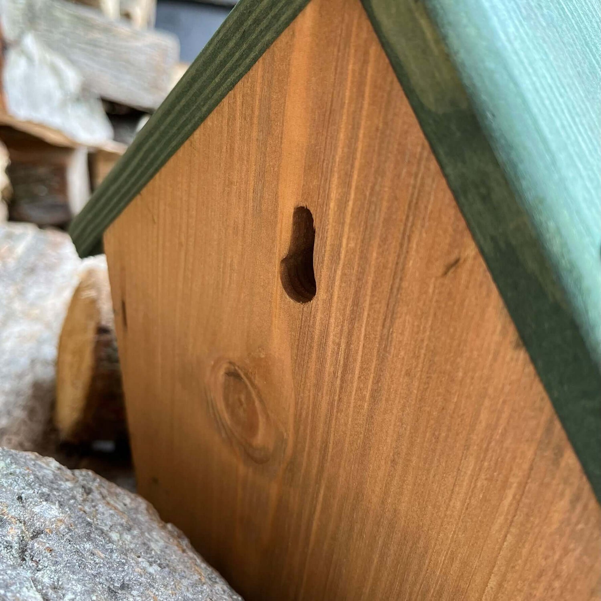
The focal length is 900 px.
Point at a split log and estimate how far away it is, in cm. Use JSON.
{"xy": [90, 363], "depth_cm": 36.5}
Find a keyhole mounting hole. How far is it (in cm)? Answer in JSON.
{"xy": [300, 258], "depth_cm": 23.6}
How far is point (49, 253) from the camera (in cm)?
47.7
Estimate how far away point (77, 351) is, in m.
0.366
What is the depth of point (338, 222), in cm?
21.5
